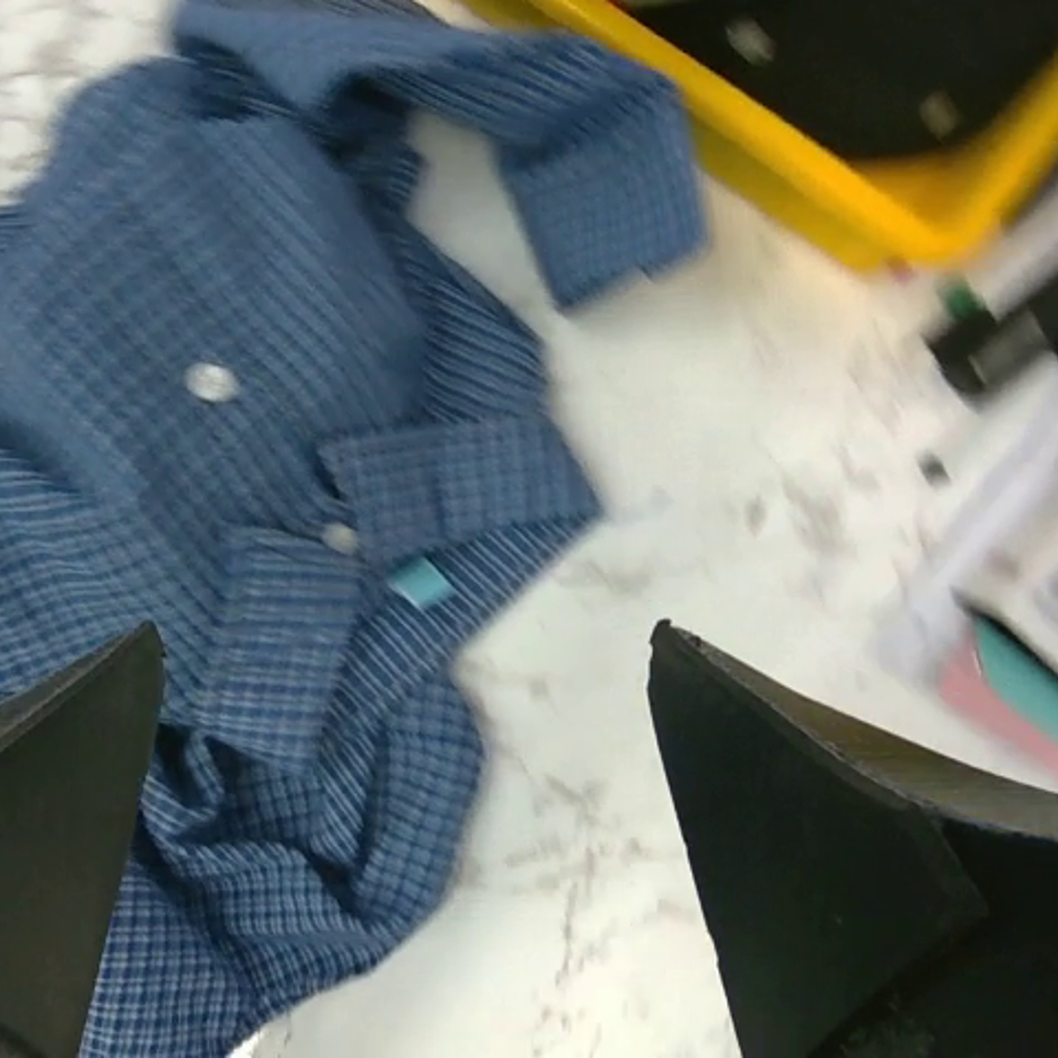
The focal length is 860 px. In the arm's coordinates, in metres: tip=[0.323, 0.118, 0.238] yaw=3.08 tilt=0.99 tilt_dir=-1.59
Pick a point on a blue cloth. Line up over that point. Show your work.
Blue cloth: at (210, 219)
Going straight down, the gripper lands at: (435, 642)
Error right in the picture: about -0.076 m
Error up in the picture: about 0.148 m
Picture right, in the arm's axes = (cos(yaw), sin(yaw)) = (cos(3.08), sin(3.08)) = (-0.998, 0.062)
Picture up, in the arm's axes = (-sin(yaw), cos(yaw)) = (-0.062, -0.998)
Move = error right * picture right + error up * picture up = -0.076 * (-0.998, 0.062) + 0.148 * (-0.062, -0.998) = (0.067, -0.152) m
Goal = tip + move = (0.323, 0.118) + (0.067, -0.152) = (0.390, -0.034) m
Length of the move = sqrt(0.067^2 + (-0.152)^2) = 0.166 m
Lined up already (within 0.02 m)? 0.166 >= 0.02, so no
